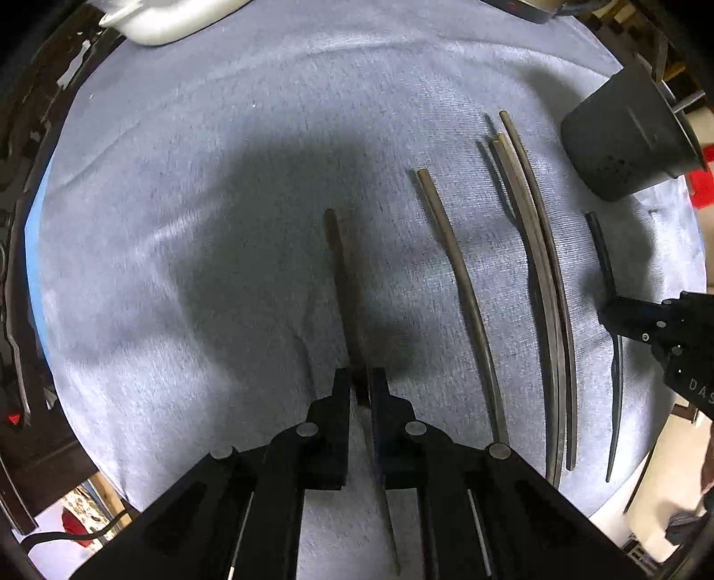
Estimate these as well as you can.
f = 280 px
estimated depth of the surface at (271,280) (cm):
11.3
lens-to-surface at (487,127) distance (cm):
11.3
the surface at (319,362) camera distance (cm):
11.4
